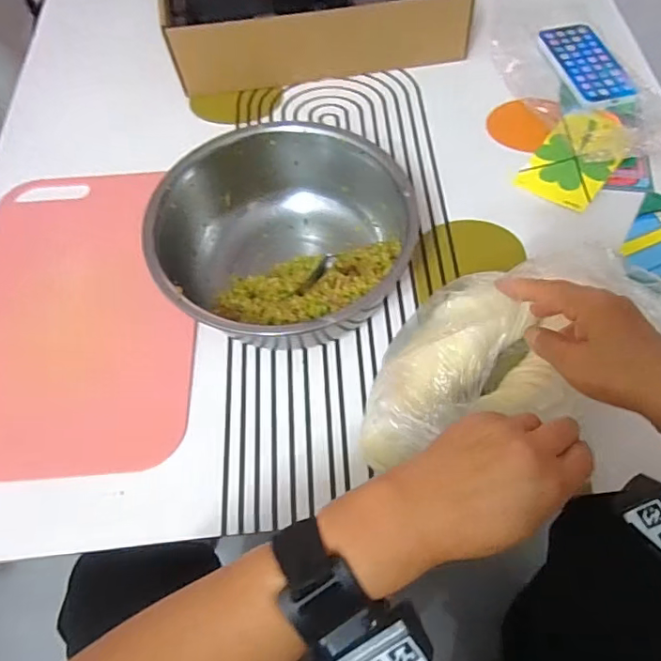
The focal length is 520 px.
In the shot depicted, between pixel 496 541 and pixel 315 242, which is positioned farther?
pixel 315 242

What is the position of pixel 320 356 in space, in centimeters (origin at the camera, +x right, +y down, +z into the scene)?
(-0.7, 2.4, 47.8)

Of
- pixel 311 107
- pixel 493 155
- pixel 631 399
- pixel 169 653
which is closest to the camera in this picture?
pixel 169 653

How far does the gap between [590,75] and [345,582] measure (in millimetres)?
657

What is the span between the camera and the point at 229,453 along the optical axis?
43.7cm

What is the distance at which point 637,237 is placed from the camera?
0.511m

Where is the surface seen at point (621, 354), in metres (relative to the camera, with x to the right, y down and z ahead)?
(0.165, 0.013, 0.280)

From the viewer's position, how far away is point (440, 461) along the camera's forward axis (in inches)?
10.43

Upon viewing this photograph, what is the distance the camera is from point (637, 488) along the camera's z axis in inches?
11.72

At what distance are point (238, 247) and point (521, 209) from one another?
29.1 cm

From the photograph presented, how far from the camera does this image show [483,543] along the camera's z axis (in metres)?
0.248

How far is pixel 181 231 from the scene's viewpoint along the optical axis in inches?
19.50

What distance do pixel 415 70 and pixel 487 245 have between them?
30.7 cm

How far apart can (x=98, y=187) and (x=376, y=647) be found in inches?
22.79

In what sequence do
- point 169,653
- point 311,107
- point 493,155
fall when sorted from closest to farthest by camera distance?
point 169,653 → point 493,155 → point 311,107

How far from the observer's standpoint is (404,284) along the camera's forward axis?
505 mm

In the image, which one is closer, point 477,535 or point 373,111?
point 477,535

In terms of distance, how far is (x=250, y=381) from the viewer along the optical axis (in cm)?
47.3

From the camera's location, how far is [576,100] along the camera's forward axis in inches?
24.25

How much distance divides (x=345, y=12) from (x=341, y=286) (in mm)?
434

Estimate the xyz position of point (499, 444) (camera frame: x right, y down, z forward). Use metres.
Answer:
(0.088, 0.059, 0.260)

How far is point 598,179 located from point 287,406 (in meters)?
0.401
